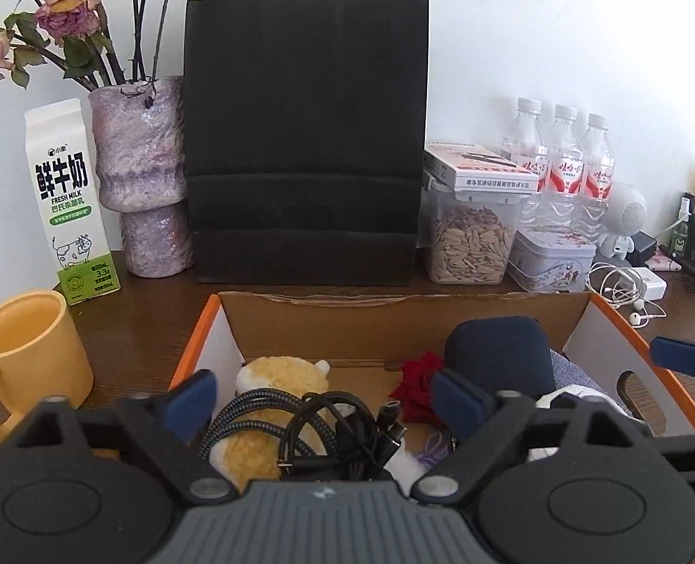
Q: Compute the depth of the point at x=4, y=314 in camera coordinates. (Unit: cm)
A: Approximately 23.7 centimetres.
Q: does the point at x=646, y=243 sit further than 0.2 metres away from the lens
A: Yes.
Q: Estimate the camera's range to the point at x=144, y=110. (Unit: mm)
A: Approximately 339 millimetres.
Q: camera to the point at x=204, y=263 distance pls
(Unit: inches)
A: Approximately 17.0 inches.
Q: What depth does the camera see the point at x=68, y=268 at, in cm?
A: Approximately 36.0 centimetres.
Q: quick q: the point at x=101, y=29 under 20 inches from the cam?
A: Yes.
